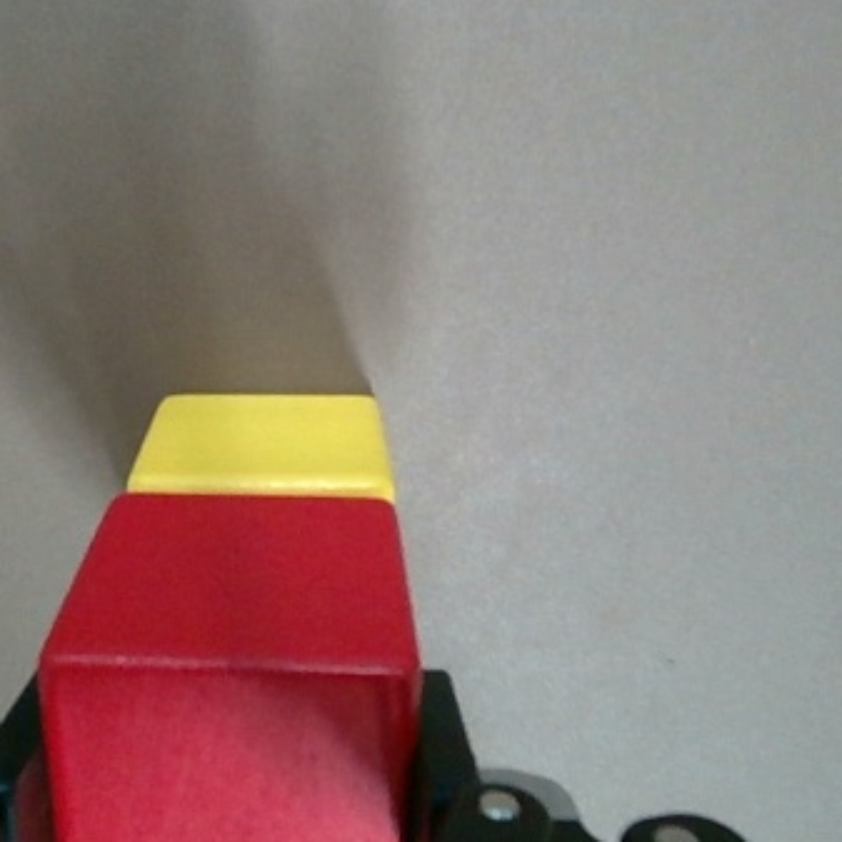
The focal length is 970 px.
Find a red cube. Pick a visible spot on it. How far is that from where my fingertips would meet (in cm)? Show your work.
Where the fingertips would meet: at (241, 761), depth ≈ 16.4 cm
Red cube: at (218, 748), depth ≈ 12.3 cm
Forward = object depth − fingertip depth = 12.3 − 16.4 = -4.1 cm
Right of the fingertips ≈ 0.0 cm
Down from the fingertips ≈ -1.7 cm
Distance = √(forward² + right² + down²) = √((-4.1)² + 0.0² + (-1.7)²) = 4.4 cm
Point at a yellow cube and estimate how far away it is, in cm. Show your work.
Location: (258, 448)
Edge pixels: (145, 439), (387, 450)
Size in pixels = √((387 − 145)² + (450 − 439)²) = 242 px
Actual size ≈ 4.8 cm
Depth = focal length × actual size / size in pixels = 970 × 4.8 / 242 = 19.2 cm
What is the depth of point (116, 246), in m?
0.216
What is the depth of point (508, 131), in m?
0.207
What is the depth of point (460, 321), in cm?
22.0
